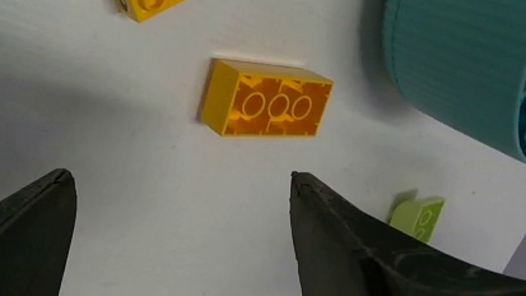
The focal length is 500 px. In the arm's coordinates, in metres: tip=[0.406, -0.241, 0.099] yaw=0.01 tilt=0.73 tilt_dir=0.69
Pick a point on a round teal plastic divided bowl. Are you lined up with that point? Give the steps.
Round teal plastic divided bowl: at (510, 63)
Where the gripper would land if lowered vertically: (77, 96)
Gap right in the picture ≈ 0.154 m
Gap up in the picture ≈ 0.012 m
Picture right, in the arm's axes = (cos(yaw), sin(yaw)) = (cos(0.01), sin(0.01)) = (1.000, 0.010)
Picture up, in the arm's axes = (-sin(yaw), cos(yaw)) = (-0.010, 1.000)
Move = gap right × picture right + gap up × picture up = 0.154 × (1.000, 0.010) + 0.012 × (-0.010, 1.000) = (0.154, 0.014) m
New position = tip + move = (0.406, -0.241) + (0.154, 0.014) = (0.560, -0.227) m
Distance to move = √(0.154² + 0.014²) = 0.155 m
Lined up (within 0.02 m)? 0.155 ≥ 0.02, so no
